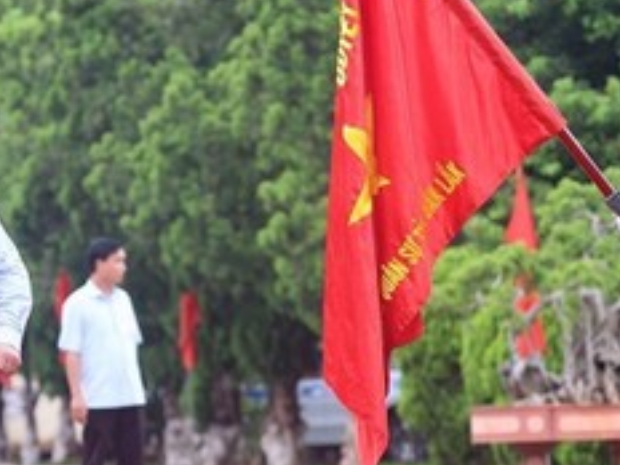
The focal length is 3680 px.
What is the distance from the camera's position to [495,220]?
38.2m

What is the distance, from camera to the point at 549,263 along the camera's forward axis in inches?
1278

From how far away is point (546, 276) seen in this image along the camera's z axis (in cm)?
3167

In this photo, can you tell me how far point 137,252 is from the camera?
148ft

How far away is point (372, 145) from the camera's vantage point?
15792 mm

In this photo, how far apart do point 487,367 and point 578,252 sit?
132 cm

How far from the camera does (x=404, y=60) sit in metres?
16.1

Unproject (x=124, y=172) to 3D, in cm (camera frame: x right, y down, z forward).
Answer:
(-229, -74, 4527)

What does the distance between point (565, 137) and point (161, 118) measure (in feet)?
89.3

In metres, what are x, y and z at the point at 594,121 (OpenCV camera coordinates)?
(2.87, -1.12, 37.20)

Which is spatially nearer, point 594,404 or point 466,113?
point 466,113

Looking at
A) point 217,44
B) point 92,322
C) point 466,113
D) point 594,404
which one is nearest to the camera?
point 466,113

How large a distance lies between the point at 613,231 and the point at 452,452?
4.63 meters

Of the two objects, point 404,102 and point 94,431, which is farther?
point 94,431

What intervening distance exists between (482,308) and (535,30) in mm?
6905

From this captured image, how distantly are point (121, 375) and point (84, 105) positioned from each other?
23.0m

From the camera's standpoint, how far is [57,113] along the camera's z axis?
47.5 metres

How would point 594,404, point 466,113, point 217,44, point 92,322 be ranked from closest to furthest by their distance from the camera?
point 466,113
point 92,322
point 594,404
point 217,44

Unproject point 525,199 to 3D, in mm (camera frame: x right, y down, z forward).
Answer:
(1924, -299, 32974)

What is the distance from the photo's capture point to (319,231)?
39.6m

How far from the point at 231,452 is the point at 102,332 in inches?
898

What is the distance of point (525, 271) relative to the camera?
3239 cm

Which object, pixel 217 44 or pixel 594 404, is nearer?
pixel 594 404
